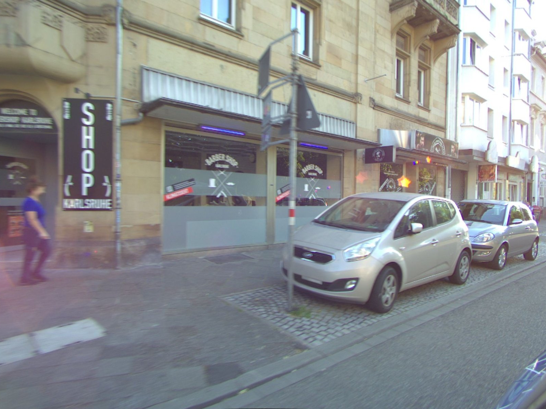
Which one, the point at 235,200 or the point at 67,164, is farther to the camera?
the point at 235,200

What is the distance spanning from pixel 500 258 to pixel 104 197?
8.33 metres

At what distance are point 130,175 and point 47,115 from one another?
192 centimetres

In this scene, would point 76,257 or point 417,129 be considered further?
point 417,129

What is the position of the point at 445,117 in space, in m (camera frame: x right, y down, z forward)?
(7.78, -3.80, 15.47)

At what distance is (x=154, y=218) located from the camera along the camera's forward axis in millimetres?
6767

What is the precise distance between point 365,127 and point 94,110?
825 centimetres

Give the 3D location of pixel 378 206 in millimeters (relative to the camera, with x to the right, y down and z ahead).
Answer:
(1671, 35, 5414)

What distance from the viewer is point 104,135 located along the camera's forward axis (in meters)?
6.20

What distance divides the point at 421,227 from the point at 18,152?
7950mm

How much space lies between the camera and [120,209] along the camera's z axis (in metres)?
6.36

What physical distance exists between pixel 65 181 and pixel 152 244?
1.91 meters

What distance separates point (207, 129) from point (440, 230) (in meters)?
5.04

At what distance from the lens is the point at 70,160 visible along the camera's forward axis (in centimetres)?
614

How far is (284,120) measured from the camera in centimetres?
470

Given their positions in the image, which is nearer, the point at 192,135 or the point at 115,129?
the point at 115,129

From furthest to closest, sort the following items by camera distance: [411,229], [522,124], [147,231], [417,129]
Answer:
1. [522,124]
2. [417,129]
3. [147,231]
4. [411,229]

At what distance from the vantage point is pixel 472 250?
6.54 meters

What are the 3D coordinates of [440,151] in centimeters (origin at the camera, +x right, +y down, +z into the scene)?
(623, -190, 1280)

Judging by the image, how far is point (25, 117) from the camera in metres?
6.19

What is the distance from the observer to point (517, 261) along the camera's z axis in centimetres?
852

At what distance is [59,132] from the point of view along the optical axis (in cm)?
611

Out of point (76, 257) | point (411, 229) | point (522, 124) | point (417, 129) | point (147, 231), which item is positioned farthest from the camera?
point (522, 124)
